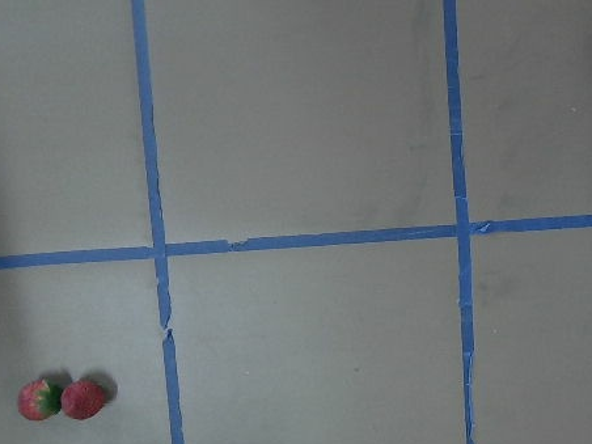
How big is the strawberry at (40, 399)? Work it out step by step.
Actual size: about 3.0 cm
Edges: (40, 380), (40, 419)
Size in the image = 419 - 380 = 39 px
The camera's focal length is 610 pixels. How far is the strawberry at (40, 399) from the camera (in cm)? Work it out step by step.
Distance from the camera = focal length * actual size / size in the image = 610 * 3.0 / 39 = 46.9 cm
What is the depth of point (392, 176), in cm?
48.6
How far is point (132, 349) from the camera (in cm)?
49.4
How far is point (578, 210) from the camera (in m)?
0.49
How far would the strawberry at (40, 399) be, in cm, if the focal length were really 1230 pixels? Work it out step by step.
Distance from the camera = focal length * actual size / size in the image = 1230 * 3.0 / 39 = 94.6 cm
